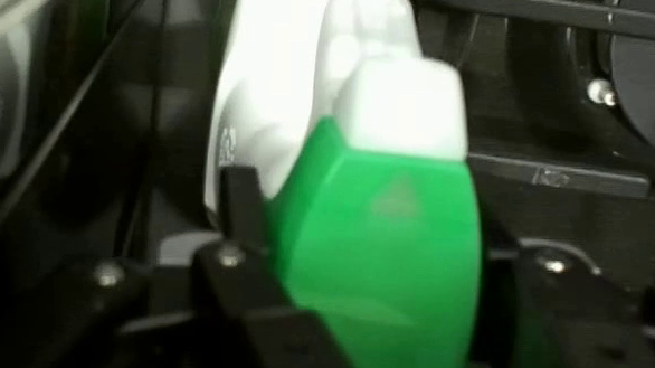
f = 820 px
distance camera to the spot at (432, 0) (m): 0.30
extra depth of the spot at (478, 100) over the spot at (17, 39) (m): 0.27
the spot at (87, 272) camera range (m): 0.11
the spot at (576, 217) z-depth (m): 0.41
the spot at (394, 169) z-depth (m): 0.13
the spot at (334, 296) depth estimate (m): 0.13
